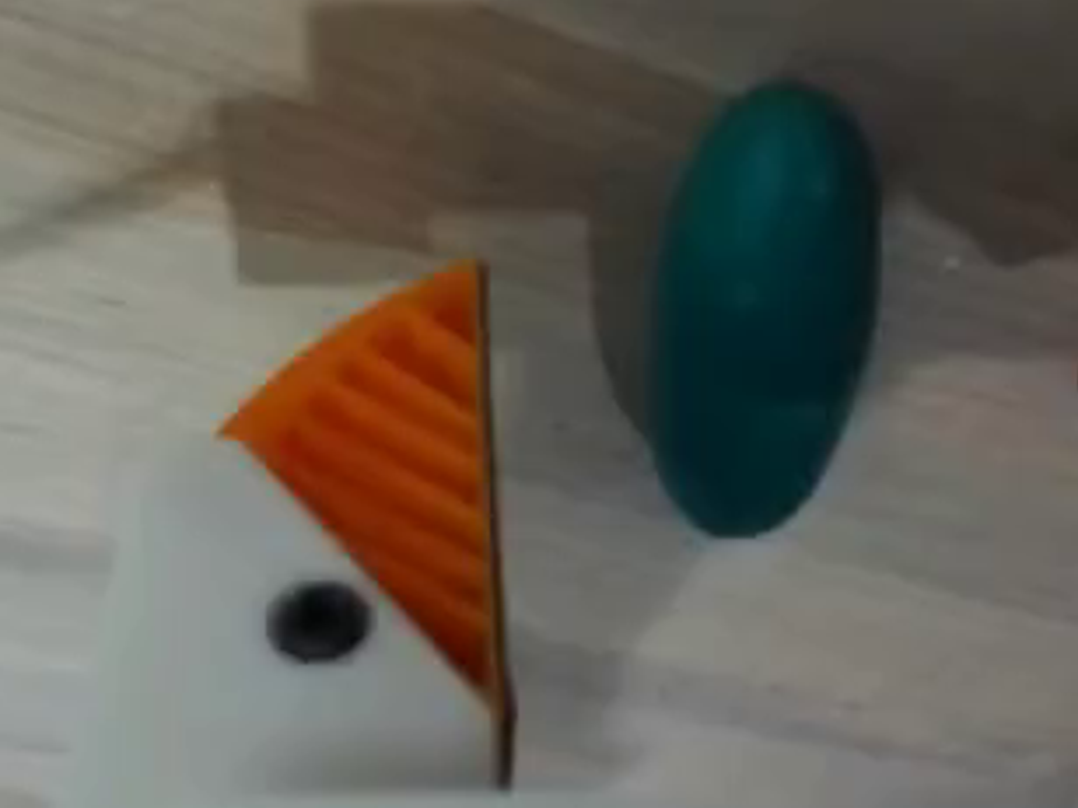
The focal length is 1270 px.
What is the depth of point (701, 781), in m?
0.270
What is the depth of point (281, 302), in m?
0.201
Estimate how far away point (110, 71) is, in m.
0.180
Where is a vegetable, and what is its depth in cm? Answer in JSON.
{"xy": [761, 313], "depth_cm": 17.1}
